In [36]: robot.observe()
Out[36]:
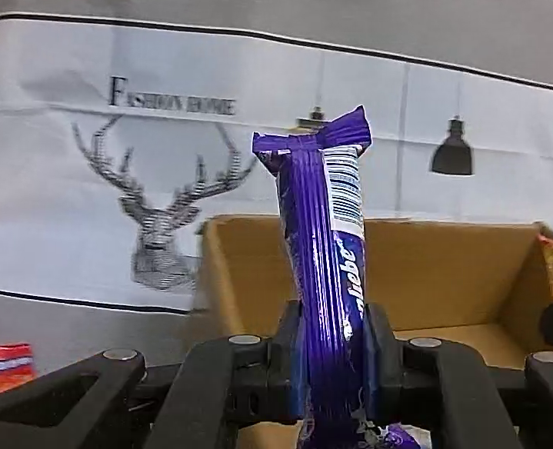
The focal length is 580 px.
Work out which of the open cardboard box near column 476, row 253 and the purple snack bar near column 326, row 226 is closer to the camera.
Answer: The purple snack bar.
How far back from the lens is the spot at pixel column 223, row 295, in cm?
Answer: 29.6 centimetres.
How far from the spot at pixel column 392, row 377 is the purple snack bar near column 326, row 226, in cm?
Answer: 6.0 centimetres.
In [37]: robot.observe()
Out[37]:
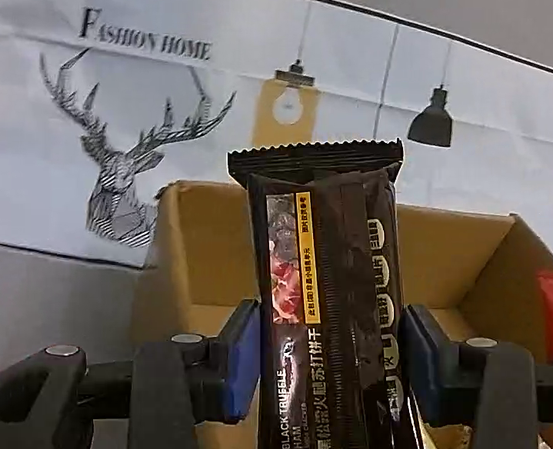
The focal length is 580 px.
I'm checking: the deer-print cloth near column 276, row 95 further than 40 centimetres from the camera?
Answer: Yep.
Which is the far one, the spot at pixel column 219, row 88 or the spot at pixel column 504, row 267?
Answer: The spot at pixel column 219, row 88.
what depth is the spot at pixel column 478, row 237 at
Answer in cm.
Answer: 43.1 centimetres.
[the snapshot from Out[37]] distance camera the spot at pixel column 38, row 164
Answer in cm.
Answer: 49.8 centimetres.
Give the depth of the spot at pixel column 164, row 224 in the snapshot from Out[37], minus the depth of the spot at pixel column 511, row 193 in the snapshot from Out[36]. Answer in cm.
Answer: -34.7 centimetres.
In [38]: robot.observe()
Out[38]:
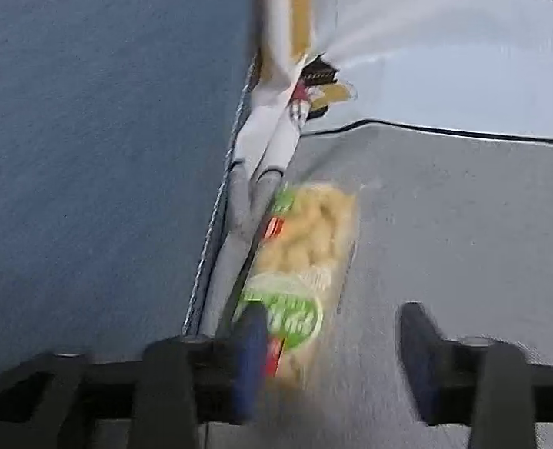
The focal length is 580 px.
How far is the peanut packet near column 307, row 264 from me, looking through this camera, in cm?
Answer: 25.0 centimetres.
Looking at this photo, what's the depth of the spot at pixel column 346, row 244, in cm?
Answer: 26.2 centimetres.
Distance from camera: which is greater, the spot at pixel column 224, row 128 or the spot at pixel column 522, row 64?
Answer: The spot at pixel column 522, row 64.
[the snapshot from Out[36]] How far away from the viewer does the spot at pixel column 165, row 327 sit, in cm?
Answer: 45.2 centimetres.
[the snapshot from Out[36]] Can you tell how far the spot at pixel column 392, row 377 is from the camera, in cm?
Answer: 9.8 centimetres.
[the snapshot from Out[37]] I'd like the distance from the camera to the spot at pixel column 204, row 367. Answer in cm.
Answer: 10.3 centimetres.
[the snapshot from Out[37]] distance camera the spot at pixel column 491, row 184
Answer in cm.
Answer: 64.9 centimetres.
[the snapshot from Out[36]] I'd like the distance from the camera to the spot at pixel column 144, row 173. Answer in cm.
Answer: 57.1 centimetres.
